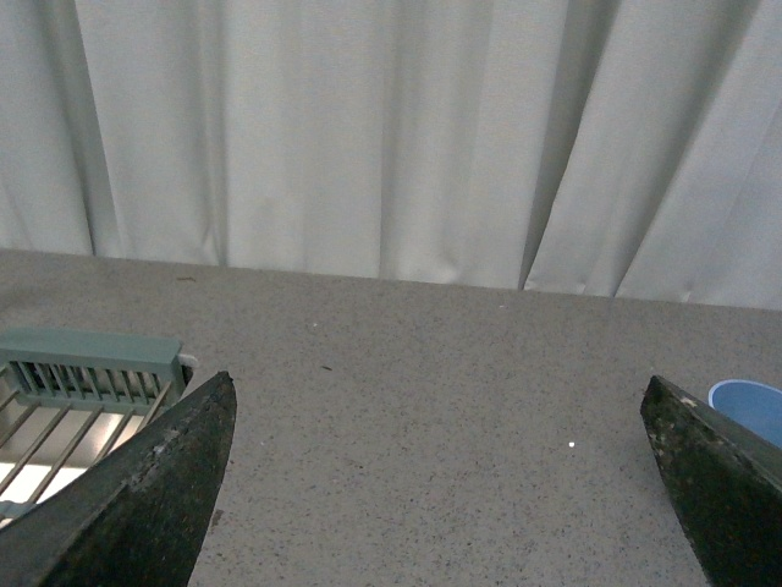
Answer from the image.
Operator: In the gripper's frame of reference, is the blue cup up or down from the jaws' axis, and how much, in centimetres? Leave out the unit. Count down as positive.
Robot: 20.0
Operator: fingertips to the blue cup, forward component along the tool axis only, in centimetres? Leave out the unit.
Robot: 21.7
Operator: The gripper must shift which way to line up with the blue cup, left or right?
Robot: right
